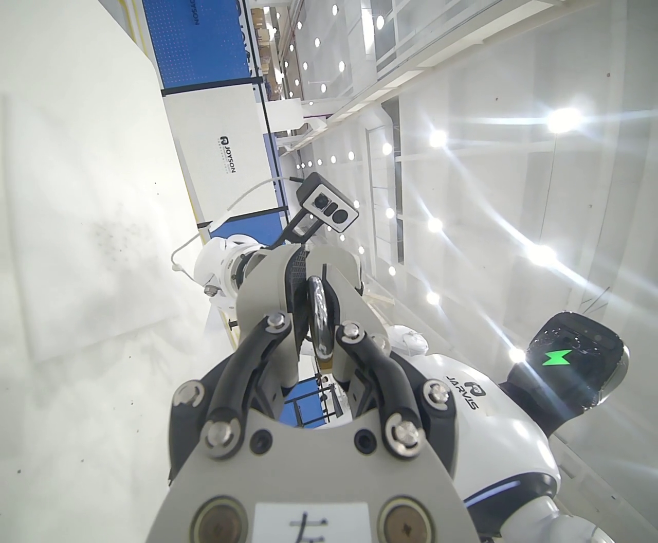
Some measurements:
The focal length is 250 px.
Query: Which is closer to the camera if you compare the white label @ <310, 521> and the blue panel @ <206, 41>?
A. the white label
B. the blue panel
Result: A. the white label
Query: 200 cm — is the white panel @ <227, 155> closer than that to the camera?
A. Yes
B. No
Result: B. No
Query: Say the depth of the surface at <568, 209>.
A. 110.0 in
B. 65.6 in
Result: A. 110.0 in
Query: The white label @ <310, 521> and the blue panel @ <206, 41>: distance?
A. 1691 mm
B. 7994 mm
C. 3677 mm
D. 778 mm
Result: C. 3677 mm
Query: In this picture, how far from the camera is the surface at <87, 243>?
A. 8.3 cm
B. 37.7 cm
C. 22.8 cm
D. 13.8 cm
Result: C. 22.8 cm
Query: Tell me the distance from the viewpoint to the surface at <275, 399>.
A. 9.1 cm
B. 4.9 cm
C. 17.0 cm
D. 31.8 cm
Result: A. 9.1 cm
